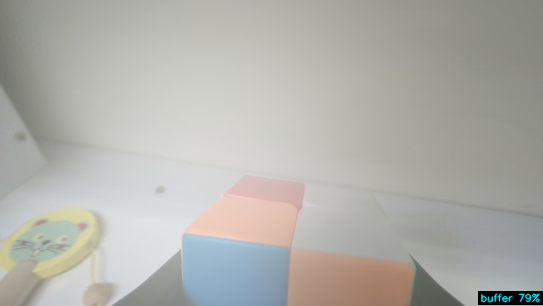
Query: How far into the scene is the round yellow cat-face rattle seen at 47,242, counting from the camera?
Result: 177 mm
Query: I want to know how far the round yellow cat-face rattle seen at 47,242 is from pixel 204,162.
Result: 125 mm
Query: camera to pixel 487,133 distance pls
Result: 201 mm
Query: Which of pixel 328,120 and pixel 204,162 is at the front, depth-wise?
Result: pixel 328,120
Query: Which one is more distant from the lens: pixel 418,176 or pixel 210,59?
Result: pixel 418,176
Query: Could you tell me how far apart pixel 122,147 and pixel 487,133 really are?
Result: 304 mm
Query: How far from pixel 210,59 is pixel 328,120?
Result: 97 mm
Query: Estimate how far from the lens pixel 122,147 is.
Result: 261 mm
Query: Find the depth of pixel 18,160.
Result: 223 mm
